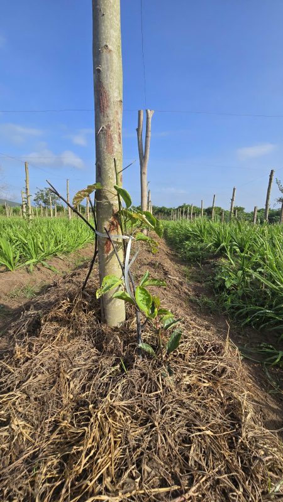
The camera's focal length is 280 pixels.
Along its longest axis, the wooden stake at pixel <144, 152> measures 1.7 metres.
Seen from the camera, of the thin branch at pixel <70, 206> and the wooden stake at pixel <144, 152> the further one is the wooden stake.
